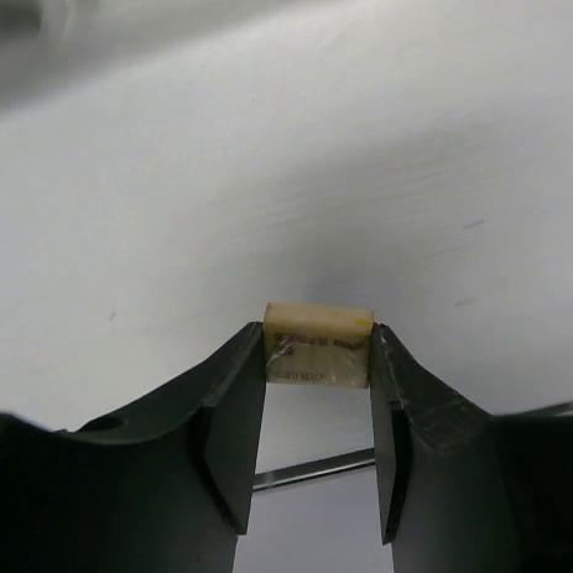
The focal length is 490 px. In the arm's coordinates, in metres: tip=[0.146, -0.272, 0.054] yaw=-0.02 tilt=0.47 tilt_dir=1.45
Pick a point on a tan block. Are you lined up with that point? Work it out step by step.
Tan block: pixel (316, 343)
Spot straight below the gripper: (318, 335)
Gap right in the picture ≈ -0.001 m
Gap up in the picture ≈ 0.005 m
Picture right, in the arm's axes = (cos(yaw), sin(yaw)) = (cos(-0.02), sin(-0.02)) = (1.000, -0.020)
Picture up, in the arm's axes = (-sin(yaw), cos(yaw)) = (0.020, 1.000)
Move = gap right × picture right + gap up × picture up = -0.001 × (1.000, -0.020) + 0.005 × (0.020, 1.000) = (-0.001, 0.005) m
Goal = tip + move = (0.146, -0.272) + (-0.001, 0.005) = (0.145, -0.267) m
Length of the move = √((-0.001)² + 0.005²) = 0.005 m
Lined up (within 0.02 m)? 0.005 < 0.02, so yes
